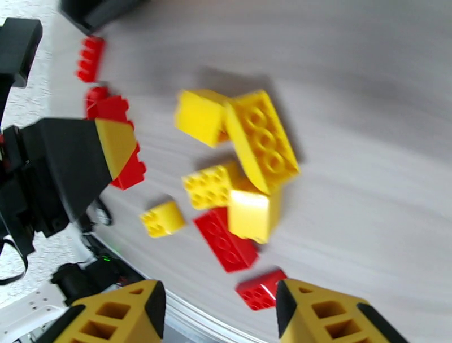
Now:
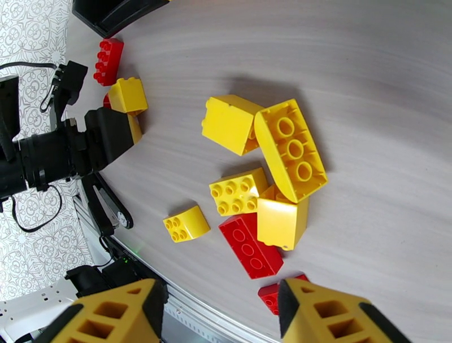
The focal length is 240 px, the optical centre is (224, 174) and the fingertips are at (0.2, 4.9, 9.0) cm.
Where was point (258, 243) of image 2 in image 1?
[232, 237]
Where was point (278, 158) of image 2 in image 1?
[248, 149]
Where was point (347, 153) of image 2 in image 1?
[318, 144]
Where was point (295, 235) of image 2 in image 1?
[268, 228]
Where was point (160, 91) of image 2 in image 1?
[138, 87]
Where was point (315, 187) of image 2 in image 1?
[286, 178]
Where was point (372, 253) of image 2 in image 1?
[349, 246]
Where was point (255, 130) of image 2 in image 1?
[226, 122]
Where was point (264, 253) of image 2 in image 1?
[239, 246]
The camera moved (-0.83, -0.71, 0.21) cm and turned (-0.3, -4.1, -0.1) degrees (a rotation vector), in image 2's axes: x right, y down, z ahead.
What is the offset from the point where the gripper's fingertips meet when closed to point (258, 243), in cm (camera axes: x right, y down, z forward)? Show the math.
Match in image 1: (232, 237)
Lens distortion: small
Without the rotation = (232, 237) rotated by (0.3, 4.1, 0.1) degrees = (249, 236)
Parallax in x = 249 - 258 = -9 px, too small to triangulate
Estimated depth ≈ 19.7 cm
Right of the camera ≈ 2.9 cm
Down from the camera ≈ 5.9 cm
Offset = (right, down, depth) - fingertips = (2.9, 5.9, 19.7) - (0.2, 4.9, 9.0) = (2.7, 1.0, 10.7) cm
Between the fingers? no
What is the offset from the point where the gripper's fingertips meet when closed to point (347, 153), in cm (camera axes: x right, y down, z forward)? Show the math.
Match in image 1: (318, 144)
Lens distortion: small
Without the rotation = (318, 144) rotated by (0.3, 4.1, 0.1) degrees = (339, 142)
Parallax in y = 142 - 153 = -11 px
Pixels from centre = 142 - 174 = -32 px
Depth = (focal length × move down - pixels from centre × move ahead) / parallax = (240 × (-0.71) - (-32) × 0.21) / (-11) = (-170.4 - (-6.72)) / (-11) = -163.68 / (-11) = 14.9 cm
Right of the camera ≈ 8.6 cm
Down from the camera ≈ -1.5 cm
Offset = (right, down, depth) - fingertips = (8.6, -1.5, 14.9) - (0.2, 4.9, 9.0) = (8.4, -6.4, 5.9) cm
Between the fingers? no
